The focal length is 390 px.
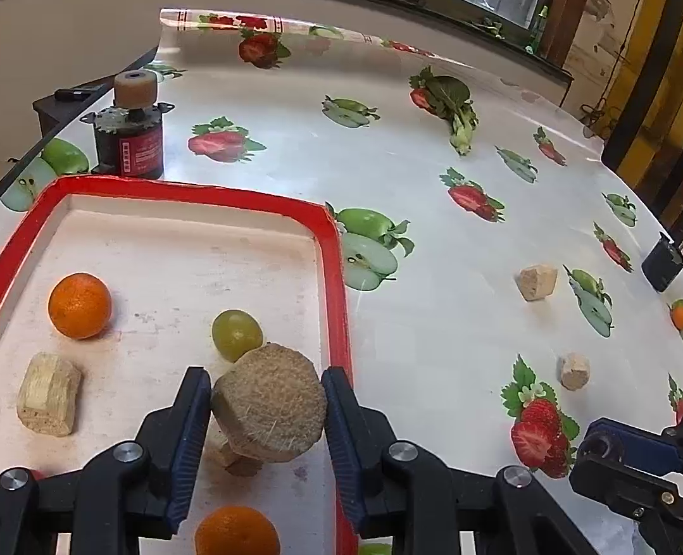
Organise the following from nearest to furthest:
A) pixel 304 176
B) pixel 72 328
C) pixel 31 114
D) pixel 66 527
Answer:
pixel 66 527 → pixel 72 328 → pixel 304 176 → pixel 31 114

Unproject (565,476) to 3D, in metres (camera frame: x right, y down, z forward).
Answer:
(0.163, 0.133, 0.213)

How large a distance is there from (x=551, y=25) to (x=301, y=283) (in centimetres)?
148.8

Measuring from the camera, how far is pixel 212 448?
16.8 cm

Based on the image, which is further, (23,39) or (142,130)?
(23,39)

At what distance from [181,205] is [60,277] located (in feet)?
0.327

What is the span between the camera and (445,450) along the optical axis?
0.675ft

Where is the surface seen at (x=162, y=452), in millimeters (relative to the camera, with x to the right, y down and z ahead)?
(-38, 39, 73)

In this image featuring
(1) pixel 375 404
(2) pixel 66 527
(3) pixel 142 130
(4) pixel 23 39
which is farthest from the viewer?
(4) pixel 23 39

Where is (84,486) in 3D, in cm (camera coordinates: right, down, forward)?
(-4.9, 4.2, 5.7)

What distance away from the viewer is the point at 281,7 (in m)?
1.041

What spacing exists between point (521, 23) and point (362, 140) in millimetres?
1367

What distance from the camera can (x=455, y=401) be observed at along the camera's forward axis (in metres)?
0.231

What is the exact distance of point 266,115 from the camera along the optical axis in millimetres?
413

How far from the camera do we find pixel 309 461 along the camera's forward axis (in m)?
0.180

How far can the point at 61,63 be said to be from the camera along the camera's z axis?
102.0 cm

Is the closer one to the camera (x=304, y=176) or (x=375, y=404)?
(x=375, y=404)

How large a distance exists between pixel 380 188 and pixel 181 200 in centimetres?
18.8

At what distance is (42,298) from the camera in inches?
7.34

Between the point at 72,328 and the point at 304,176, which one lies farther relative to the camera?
the point at 304,176

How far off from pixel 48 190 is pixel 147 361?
0.146m

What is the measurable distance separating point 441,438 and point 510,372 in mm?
84

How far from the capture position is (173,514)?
0.207 ft
